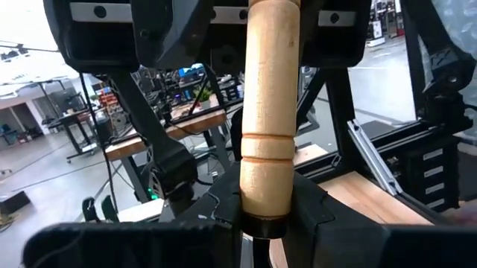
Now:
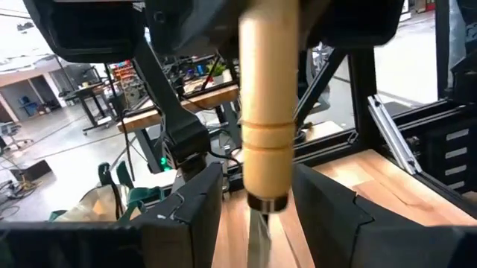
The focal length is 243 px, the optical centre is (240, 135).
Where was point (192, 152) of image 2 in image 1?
[180, 181]
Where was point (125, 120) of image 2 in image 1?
[111, 148]
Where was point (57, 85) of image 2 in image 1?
[41, 113]
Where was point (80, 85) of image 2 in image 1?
[65, 112]
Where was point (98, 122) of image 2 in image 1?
[83, 149]
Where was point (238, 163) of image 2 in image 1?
hidden
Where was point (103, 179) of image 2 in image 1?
[88, 215]
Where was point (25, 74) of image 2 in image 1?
[7, 102]
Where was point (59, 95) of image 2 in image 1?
[43, 123]
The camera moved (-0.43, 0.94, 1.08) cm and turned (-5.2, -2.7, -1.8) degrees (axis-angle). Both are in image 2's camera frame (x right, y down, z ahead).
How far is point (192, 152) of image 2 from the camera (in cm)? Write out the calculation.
Match in image 1: (180, 181)
Lens distortion: small
Without the rotation = (180, 181) rotated by (5.2, 2.7, 1.8) degrees = (192, 156)
Disparity in y = 156 - 152 = 4 px, too small to triangulate
Depth ≈ 46.5 cm
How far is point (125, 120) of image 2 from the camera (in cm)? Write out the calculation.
Match in image 1: (111, 148)
Lens distortion: small
Without the rotation = (111, 148) rotated by (5.2, 2.7, 1.8) degrees = (125, 122)
Disparity in y = 122 - 120 = 2 px, too small to triangulate
Depth ≈ 148.9 cm
